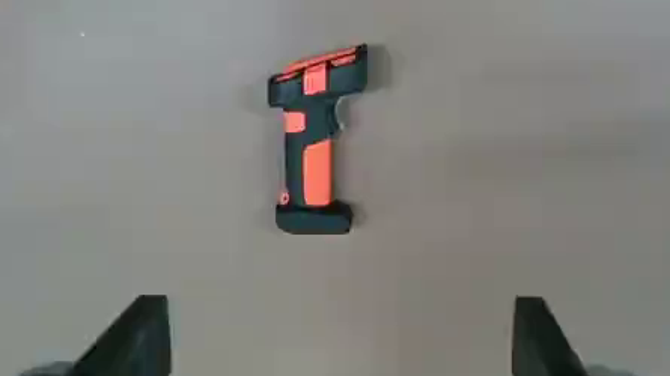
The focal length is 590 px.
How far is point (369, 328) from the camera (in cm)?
64.6
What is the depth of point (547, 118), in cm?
61.5
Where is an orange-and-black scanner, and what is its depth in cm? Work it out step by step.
Pixel: (307, 89)
Endpoints: (317, 56), (317, 233)
Apparent size = 233 - 56 = 177 px
Actual size ≈ 18.3 cm
Distance from the camera = focal length × actual size / apparent size = 590 × 18.3 / 177 = 61.0 cm
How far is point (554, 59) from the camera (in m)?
0.608
